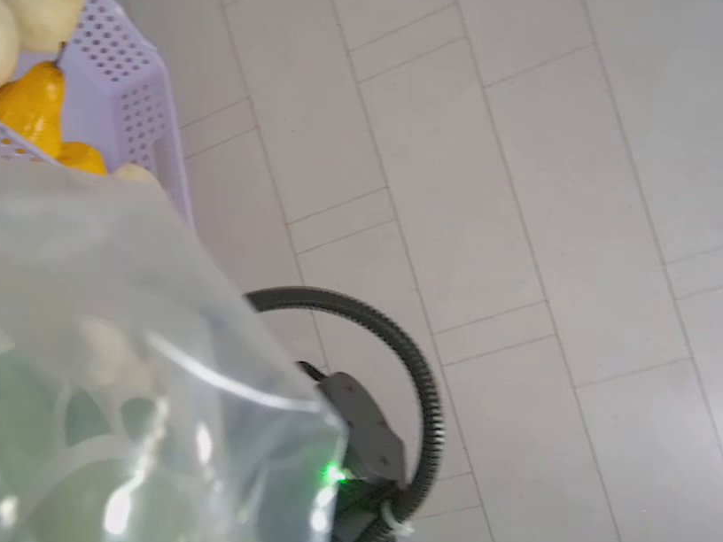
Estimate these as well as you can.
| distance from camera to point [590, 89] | 67.3 cm |
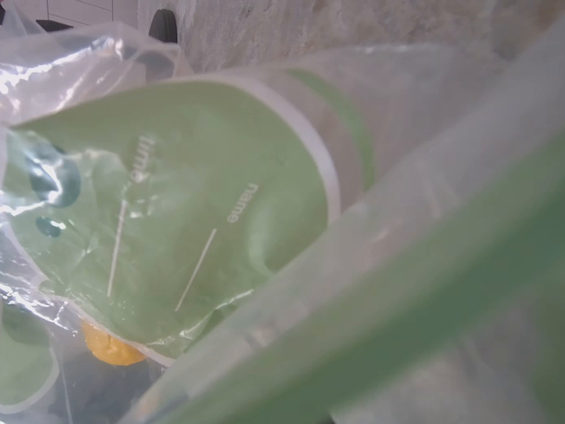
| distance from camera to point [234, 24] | 22.2 cm |
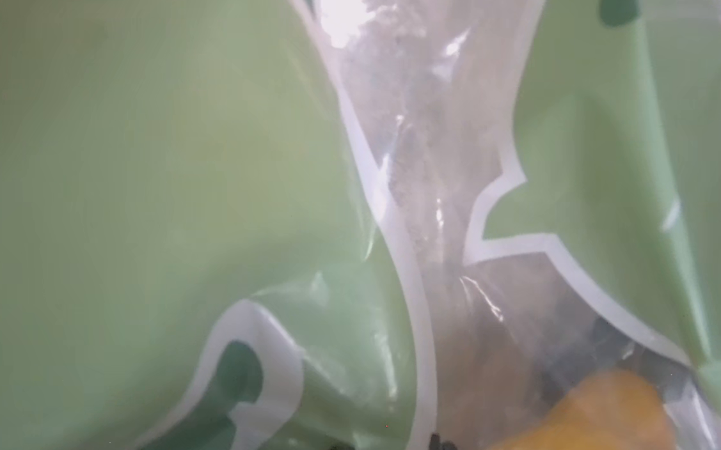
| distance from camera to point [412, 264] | 10.5 cm |
